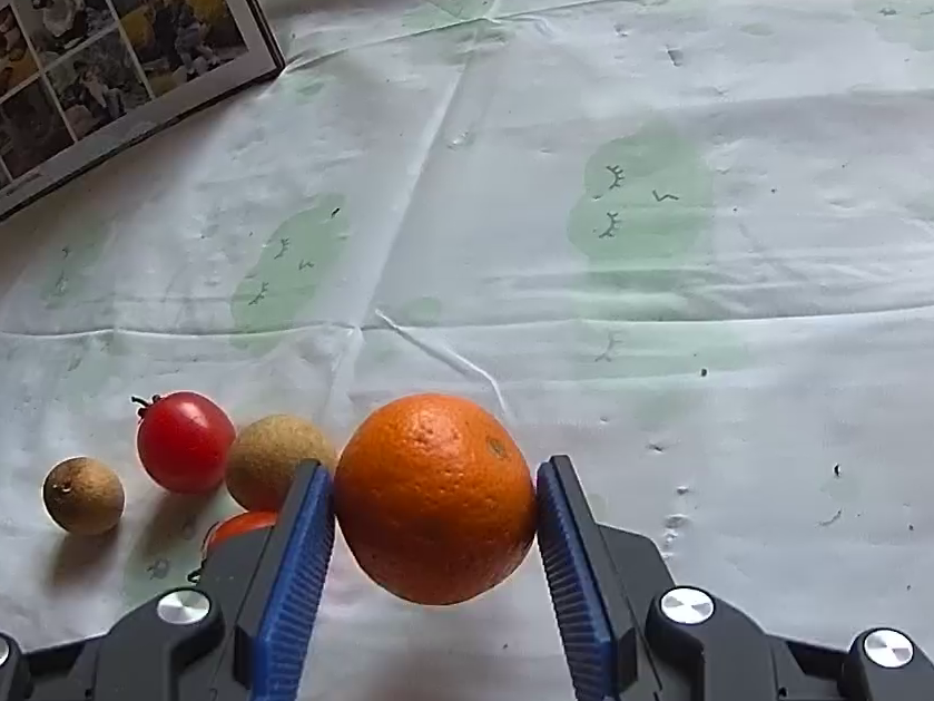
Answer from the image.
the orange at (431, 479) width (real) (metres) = 0.034
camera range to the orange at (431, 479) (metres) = 0.110
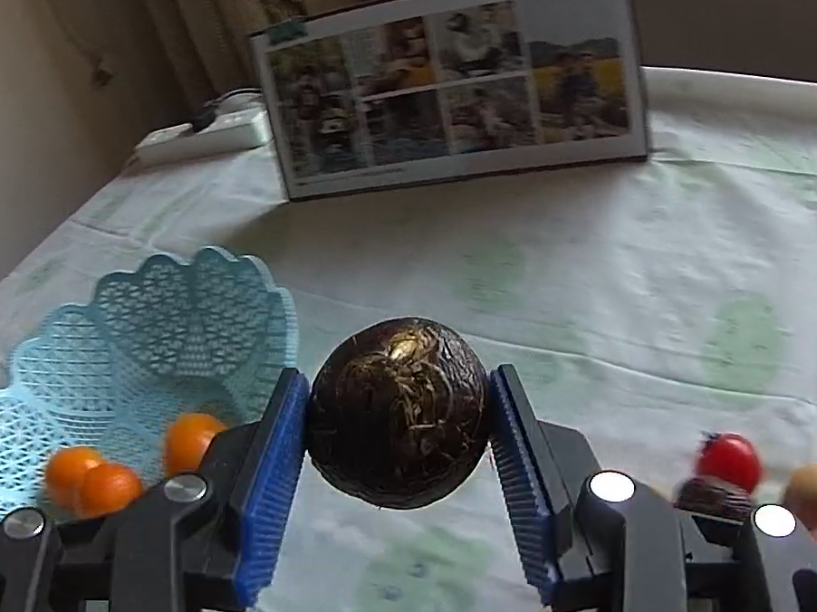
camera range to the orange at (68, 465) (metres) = 0.236
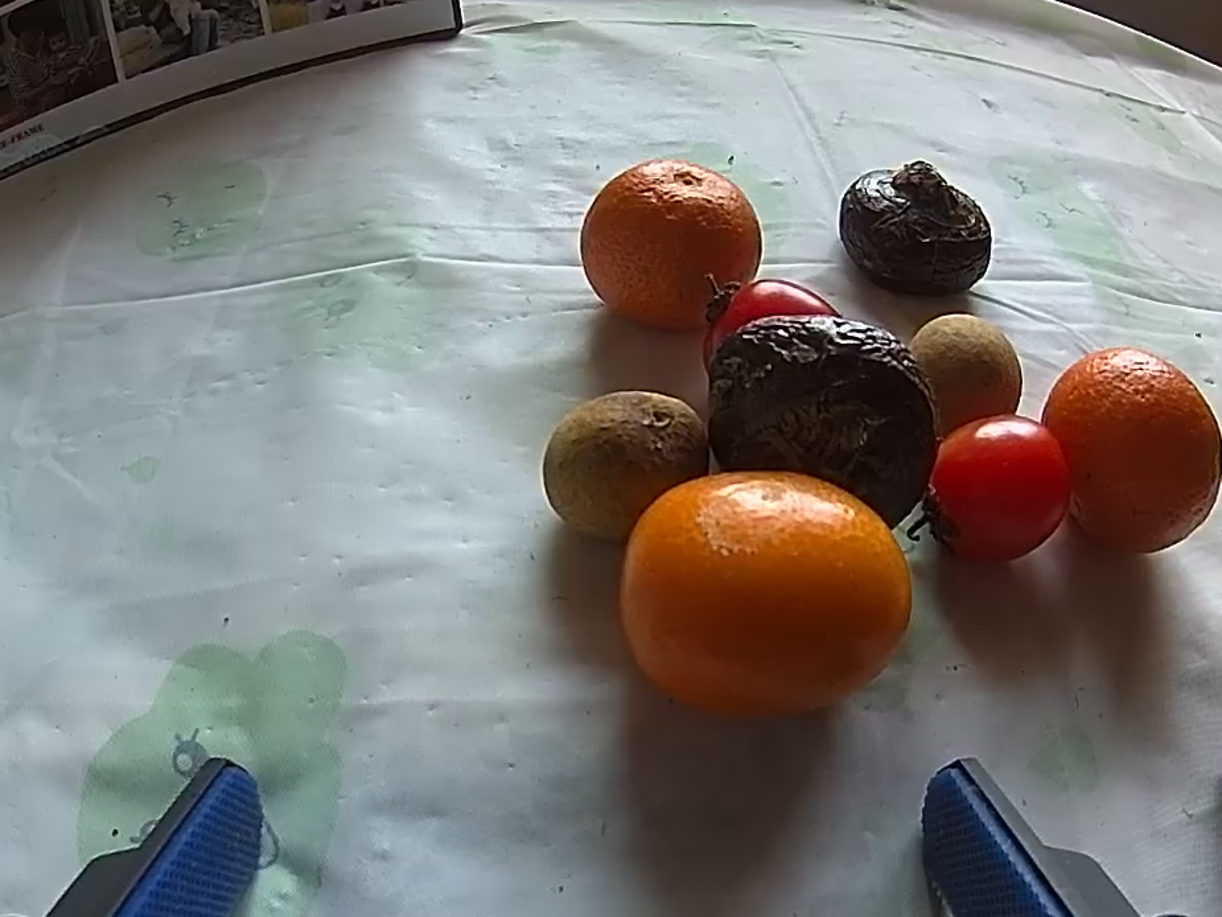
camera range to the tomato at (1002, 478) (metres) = 0.124
